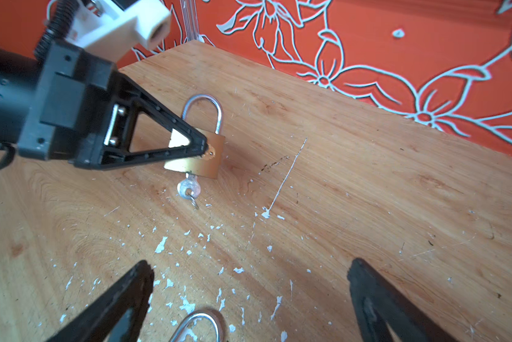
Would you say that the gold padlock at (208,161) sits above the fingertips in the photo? Yes.
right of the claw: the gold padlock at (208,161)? No.
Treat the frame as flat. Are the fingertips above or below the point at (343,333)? Above.
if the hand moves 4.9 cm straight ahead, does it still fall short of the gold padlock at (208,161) Yes.
